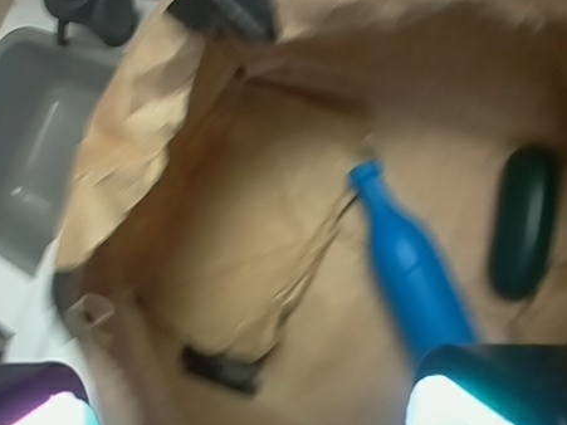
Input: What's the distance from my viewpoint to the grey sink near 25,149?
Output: 335 mm.
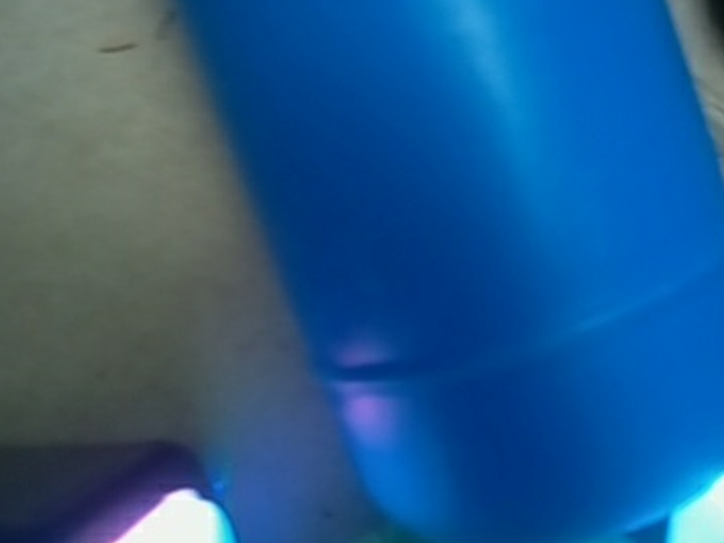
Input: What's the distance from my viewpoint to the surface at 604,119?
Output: 35 mm.
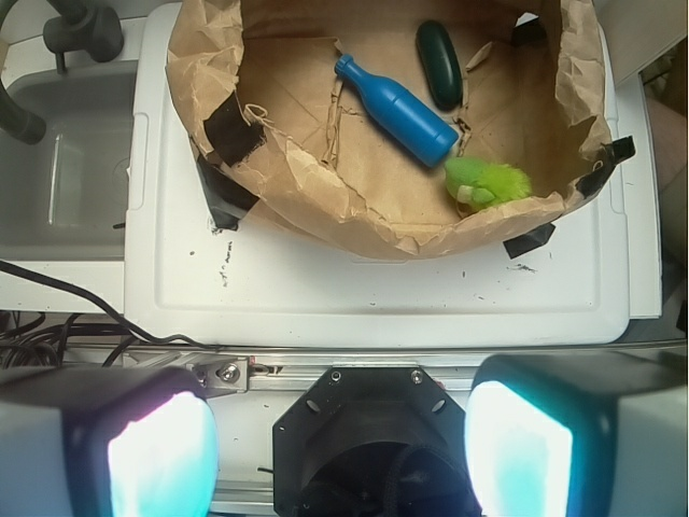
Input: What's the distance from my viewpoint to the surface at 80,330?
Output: 307 mm.
